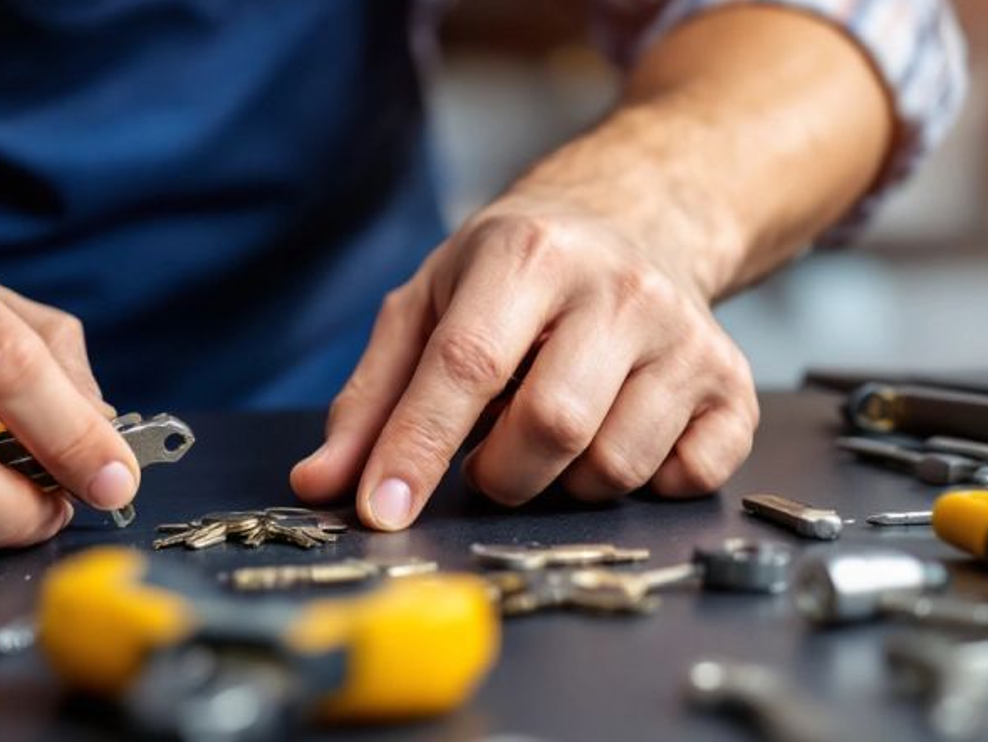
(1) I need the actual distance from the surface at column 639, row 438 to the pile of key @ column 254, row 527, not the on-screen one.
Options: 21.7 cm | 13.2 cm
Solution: 13.2 cm
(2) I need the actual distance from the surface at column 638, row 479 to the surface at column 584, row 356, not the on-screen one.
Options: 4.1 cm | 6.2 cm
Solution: 4.1 cm
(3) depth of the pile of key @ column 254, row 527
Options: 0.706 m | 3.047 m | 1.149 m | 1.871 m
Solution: 0.706 m
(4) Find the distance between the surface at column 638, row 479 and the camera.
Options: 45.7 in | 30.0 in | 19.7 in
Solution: 30.0 in
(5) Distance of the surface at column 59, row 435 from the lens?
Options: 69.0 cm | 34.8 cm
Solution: 69.0 cm
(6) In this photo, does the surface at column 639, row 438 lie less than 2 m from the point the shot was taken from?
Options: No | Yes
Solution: Yes
